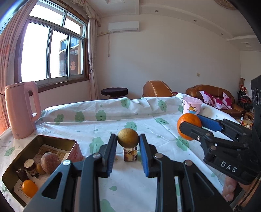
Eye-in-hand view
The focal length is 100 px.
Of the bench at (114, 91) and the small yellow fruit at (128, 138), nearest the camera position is the small yellow fruit.
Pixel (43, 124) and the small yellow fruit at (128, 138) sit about 42 cm from each other.
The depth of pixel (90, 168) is 6 cm.
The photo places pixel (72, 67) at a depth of 167 cm.
